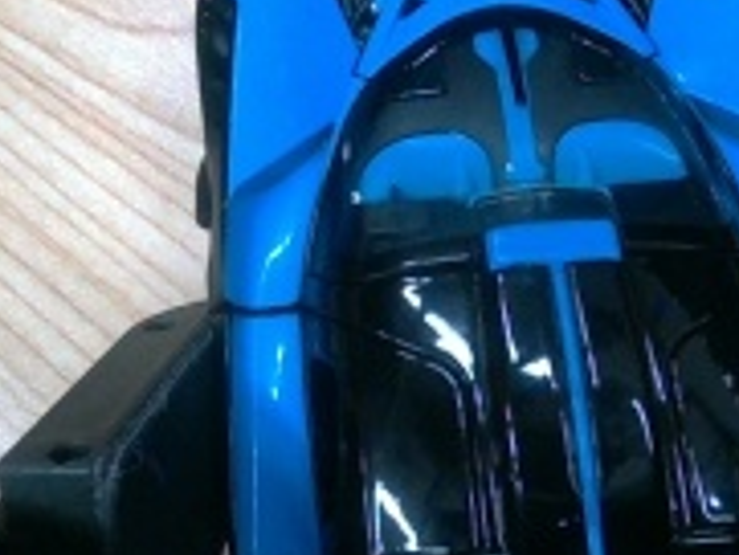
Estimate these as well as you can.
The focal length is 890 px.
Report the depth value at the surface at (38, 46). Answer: 12.7cm
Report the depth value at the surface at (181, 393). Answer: 7.4cm
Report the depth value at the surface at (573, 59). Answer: 8.5cm
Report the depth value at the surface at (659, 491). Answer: 6.9cm
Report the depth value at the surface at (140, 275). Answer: 11.5cm
